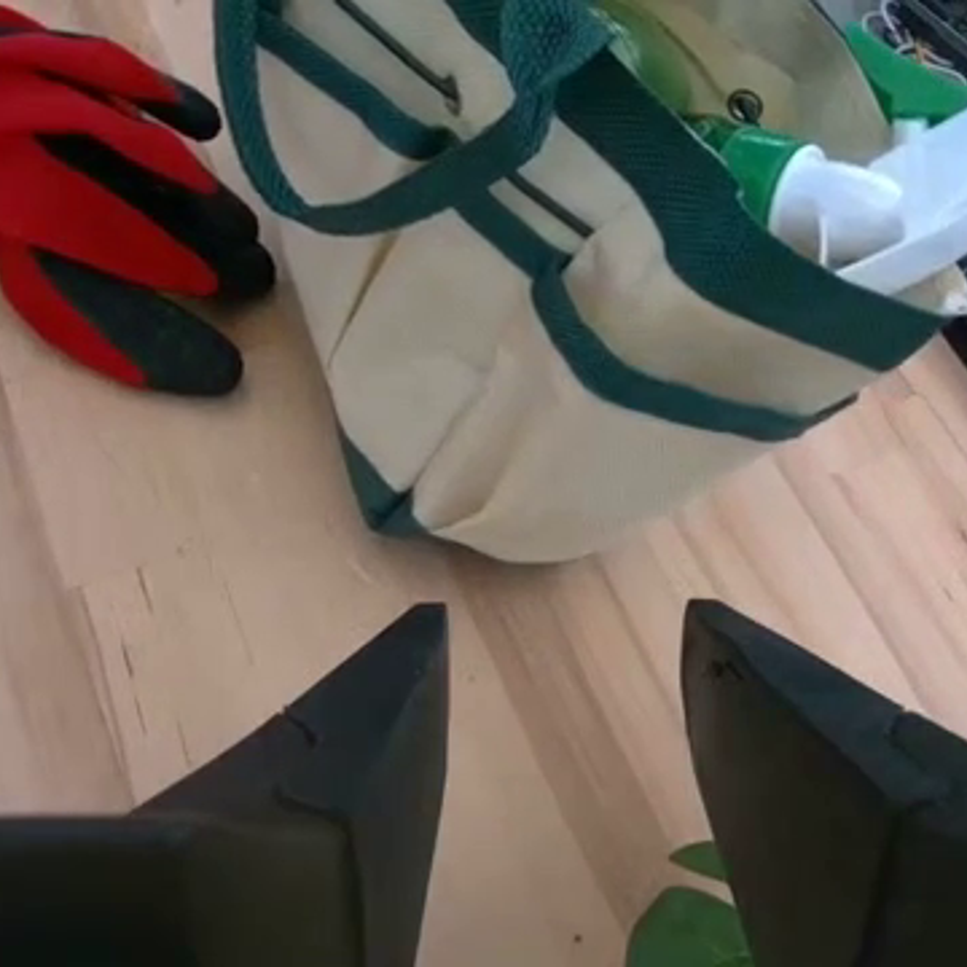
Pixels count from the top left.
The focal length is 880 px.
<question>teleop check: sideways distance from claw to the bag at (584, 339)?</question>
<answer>The sideways correction needed to align the end effector with the bag at (584, 339) is 1.1 cm right.</answer>
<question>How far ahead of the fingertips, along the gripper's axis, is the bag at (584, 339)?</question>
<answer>Projected onto the approach axis, the distance from the fingertips to the bag at (584, 339) comes to 10.5 cm.</answer>
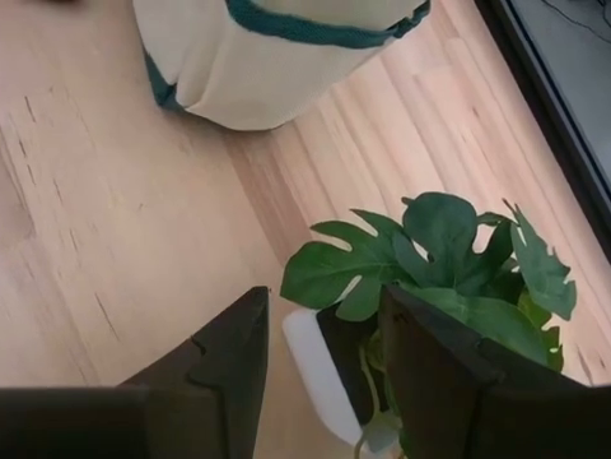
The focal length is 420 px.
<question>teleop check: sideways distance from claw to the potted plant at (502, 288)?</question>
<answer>The sideways correction needed to align the end effector with the potted plant at (502, 288) is 6.5 cm right.</answer>
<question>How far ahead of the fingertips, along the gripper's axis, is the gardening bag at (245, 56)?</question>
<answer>Projected onto the approach axis, the distance from the fingertips to the gardening bag at (245, 56) comes to 8.9 cm.</answer>
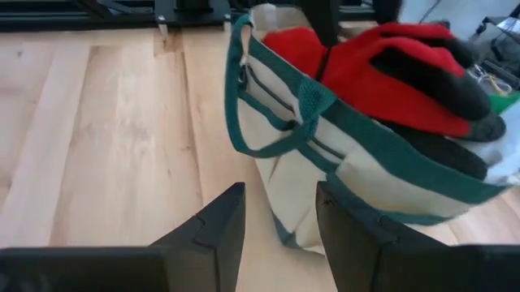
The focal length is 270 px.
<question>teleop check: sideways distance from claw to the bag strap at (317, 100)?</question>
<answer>The sideways correction needed to align the end effector with the bag strap at (317, 100) is 2.5 cm right.</answer>
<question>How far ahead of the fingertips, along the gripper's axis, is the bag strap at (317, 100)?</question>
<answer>Projected onto the approach axis, the distance from the fingertips to the bag strap at (317, 100) comes to 6.0 cm.</answer>
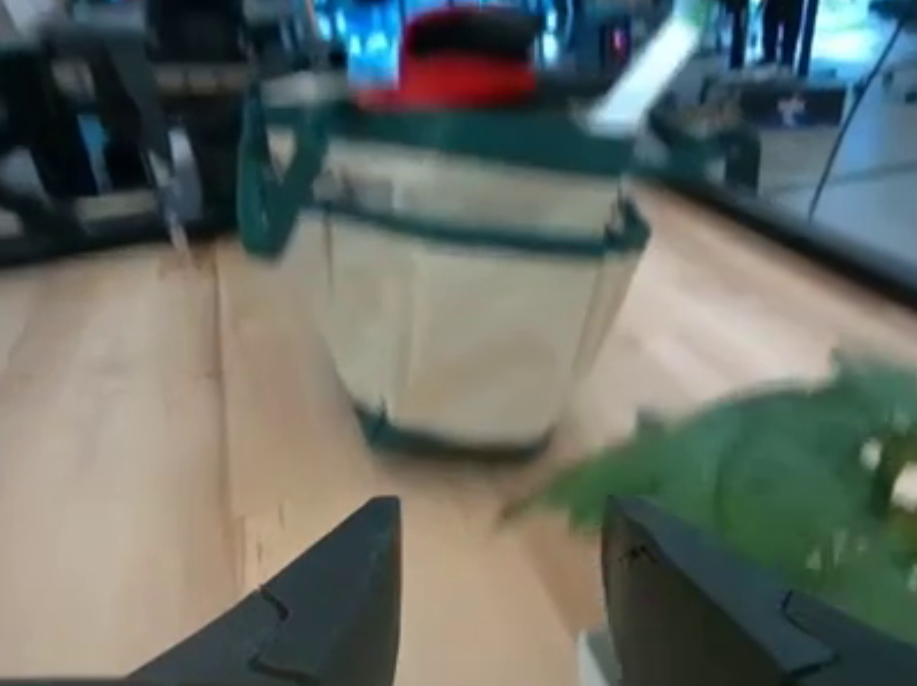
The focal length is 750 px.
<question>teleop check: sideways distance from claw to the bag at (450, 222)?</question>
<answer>The sideways correction needed to align the end effector with the bag at (450, 222) is 0.6 cm left.</answer>
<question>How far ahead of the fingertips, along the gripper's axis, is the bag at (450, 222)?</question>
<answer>Projected onto the approach axis, the distance from the fingertips to the bag at (450, 222) comes to 15.2 cm.</answer>
